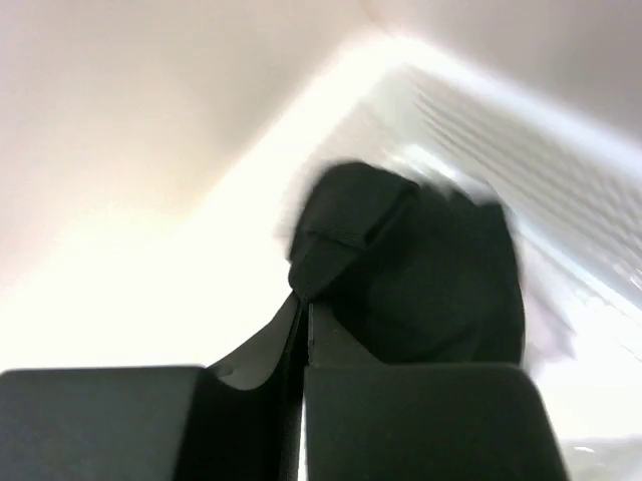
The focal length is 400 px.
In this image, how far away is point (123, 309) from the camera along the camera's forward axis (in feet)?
1.194

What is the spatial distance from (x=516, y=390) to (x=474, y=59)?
0.261 meters

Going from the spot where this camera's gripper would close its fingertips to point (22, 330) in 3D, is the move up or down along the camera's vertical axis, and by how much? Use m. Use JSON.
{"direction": "down", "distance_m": 0.052}

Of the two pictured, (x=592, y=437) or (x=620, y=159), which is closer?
(x=620, y=159)

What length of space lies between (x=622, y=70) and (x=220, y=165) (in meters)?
0.259

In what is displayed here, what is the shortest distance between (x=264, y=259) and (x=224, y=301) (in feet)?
0.249

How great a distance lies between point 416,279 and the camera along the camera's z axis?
146mm

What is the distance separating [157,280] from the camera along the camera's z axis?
363 mm

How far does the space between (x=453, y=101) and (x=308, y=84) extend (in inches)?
4.39

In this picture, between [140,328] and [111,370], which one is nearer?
[111,370]

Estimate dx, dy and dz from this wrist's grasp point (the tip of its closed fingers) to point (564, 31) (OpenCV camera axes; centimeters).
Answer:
(11.6, -11.7, 2.9)

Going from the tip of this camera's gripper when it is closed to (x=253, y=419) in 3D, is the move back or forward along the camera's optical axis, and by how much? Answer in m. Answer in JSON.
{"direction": "back", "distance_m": 0.099}

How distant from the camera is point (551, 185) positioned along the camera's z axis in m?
0.246

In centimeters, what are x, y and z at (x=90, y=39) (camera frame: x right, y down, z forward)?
(-13.0, -11.5, 21.9)

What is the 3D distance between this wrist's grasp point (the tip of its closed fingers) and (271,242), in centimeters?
23.1

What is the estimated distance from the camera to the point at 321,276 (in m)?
0.130

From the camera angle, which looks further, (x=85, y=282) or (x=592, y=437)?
(x=85, y=282)

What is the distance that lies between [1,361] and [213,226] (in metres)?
0.210

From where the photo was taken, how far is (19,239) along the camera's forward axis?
273 mm

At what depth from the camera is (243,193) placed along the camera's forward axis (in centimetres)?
34.3

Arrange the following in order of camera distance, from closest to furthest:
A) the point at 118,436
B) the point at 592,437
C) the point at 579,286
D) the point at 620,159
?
1. the point at 118,436
2. the point at 620,159
3. the point at 592,437
4. the point at 579,286

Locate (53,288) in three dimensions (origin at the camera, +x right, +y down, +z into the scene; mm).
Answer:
(-215, 35, 312)

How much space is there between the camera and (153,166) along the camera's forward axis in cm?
28.9

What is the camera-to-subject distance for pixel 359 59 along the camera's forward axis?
0.313 meters

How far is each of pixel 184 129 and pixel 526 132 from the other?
227 millimetres

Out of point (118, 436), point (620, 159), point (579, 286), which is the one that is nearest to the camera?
point (118, 436)

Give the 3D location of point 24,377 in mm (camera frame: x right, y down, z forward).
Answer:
(-26, 12, 34)
